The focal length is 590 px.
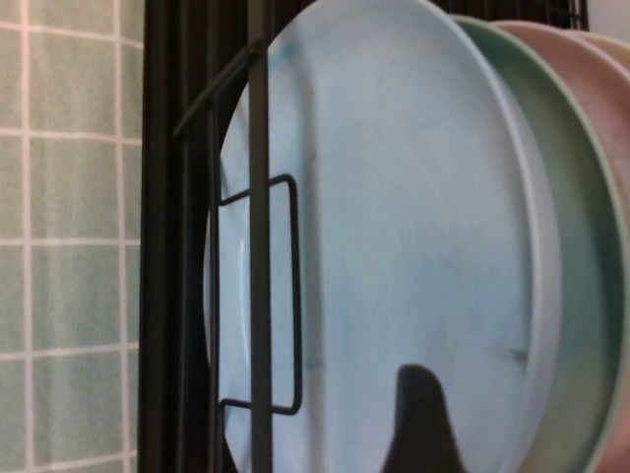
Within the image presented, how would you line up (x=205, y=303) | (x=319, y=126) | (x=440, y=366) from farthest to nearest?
1. (x=205, y=303)
2. (x=319, y=126)
3. (x=440, y=366)

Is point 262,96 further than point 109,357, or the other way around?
point 109,357

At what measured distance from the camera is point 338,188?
0.202 m

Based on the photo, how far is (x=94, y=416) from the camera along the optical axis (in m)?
0.261

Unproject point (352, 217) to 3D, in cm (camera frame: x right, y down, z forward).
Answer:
(1.5, -0.9, 19.6)

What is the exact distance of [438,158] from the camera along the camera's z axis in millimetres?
166

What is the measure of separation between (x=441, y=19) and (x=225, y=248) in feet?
0.428

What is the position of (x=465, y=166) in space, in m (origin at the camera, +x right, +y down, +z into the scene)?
(0.042, -0.021, 0.158)

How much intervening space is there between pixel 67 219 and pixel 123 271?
3.3cm

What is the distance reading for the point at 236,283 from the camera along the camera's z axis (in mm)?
246

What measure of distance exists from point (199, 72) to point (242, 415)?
0.152 m

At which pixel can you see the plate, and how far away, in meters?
(394, 196), 0.180 meters

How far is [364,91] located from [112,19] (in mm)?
159

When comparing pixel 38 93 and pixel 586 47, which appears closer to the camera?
pixel 586 47

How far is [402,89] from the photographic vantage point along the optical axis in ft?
0.571

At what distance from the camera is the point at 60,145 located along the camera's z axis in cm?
26.7

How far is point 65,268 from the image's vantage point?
262mm

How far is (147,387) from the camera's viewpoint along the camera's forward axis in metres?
0.263
